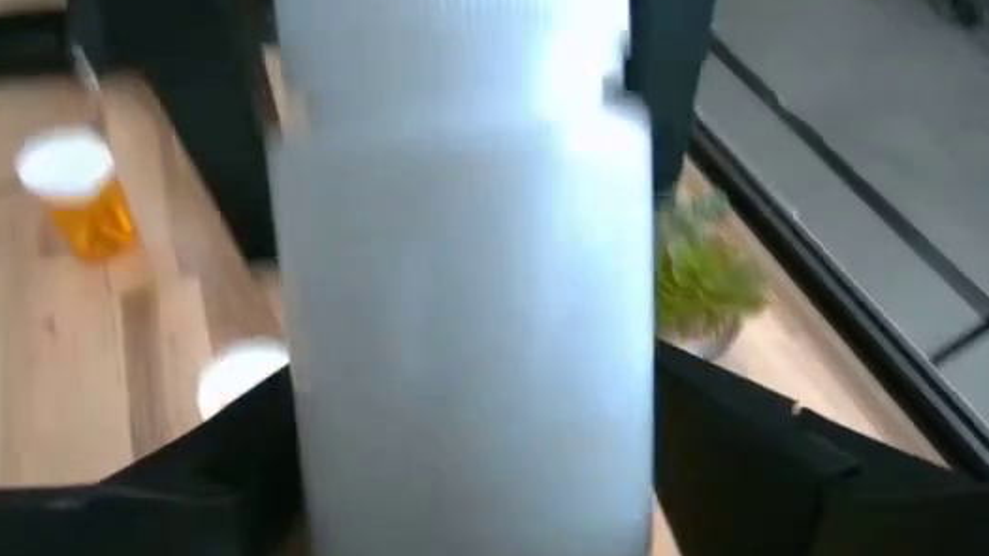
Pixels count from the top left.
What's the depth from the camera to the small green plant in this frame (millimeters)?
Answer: 298 mm.
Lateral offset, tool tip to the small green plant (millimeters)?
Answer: Right by 119 mm.
